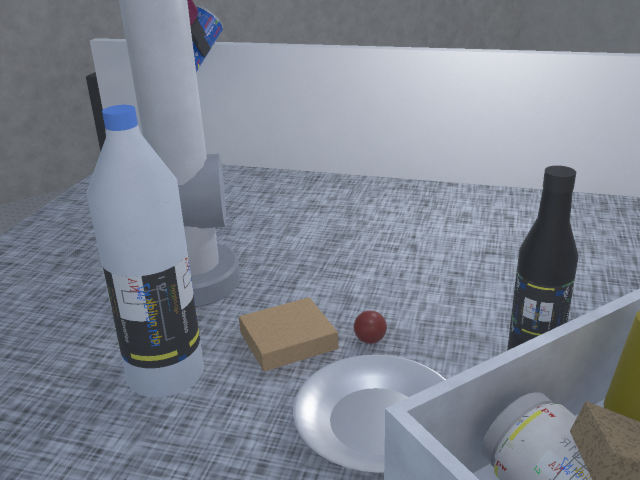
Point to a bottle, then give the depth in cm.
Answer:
(546, 262), 69.1 cm

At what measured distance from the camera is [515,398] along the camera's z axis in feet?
2.025

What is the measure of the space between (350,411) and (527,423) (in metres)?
0.212

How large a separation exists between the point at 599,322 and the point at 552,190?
5.31 inches

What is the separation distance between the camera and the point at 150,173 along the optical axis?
25.28 inches

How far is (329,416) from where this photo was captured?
2.297ft

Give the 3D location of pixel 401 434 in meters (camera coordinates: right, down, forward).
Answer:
(0.064, 0.152, 0.530)

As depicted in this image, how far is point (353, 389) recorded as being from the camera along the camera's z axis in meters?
0.734

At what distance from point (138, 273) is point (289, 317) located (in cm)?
22.0

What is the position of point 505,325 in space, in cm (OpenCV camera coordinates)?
(23.0, 10.6, 83.7)

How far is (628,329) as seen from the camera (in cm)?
67.9

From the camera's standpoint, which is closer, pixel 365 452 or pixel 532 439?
pixel 532 439

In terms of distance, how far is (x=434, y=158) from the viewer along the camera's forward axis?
121.6cm

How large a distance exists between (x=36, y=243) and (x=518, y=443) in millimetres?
821

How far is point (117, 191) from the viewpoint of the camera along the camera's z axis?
632 millimetres

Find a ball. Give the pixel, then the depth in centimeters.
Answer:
(370,327), 79.0 centimeters

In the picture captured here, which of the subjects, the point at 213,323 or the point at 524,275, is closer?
the point at 524,275

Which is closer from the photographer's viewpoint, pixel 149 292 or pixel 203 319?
pixel 149 292

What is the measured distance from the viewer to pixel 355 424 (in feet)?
2.261
